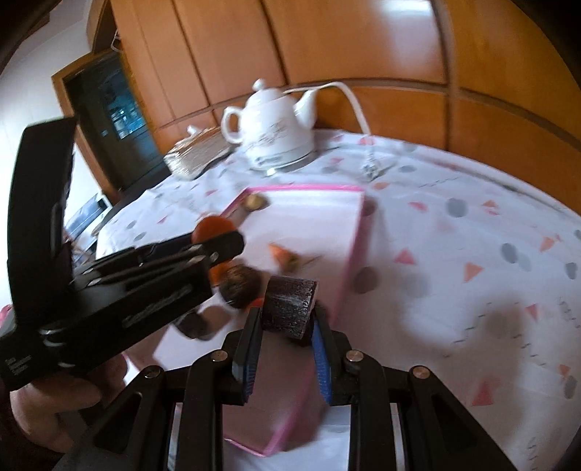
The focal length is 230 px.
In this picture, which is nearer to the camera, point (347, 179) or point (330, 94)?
point (347, 179)

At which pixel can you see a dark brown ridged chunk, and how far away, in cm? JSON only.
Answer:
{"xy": [291, 301], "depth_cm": 10.8}

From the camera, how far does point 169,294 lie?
0.08m

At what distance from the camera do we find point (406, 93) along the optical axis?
12.85 inches

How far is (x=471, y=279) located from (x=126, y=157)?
4738mm

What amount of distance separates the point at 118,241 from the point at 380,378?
1.916 feet

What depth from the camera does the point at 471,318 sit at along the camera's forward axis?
15.2cm

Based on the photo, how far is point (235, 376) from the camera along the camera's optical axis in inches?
2.59

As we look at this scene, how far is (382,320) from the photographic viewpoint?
0.571 ft

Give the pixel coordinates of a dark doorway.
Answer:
(115, 108)

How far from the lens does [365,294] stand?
7.58 inches

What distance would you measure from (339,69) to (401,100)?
14.6cm

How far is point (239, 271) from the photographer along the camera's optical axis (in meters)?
0.22

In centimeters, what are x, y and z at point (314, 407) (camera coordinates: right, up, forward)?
(1.9, -12.7, 13.1)

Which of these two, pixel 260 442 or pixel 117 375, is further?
pixel 260 442

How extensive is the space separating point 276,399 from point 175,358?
0.376 ft

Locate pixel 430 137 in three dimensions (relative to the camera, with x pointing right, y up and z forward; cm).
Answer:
(27.7, 19.9, 35.4)

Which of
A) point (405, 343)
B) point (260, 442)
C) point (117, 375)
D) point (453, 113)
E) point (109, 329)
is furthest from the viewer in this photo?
point (453, 113)

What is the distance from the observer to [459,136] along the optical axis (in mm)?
307
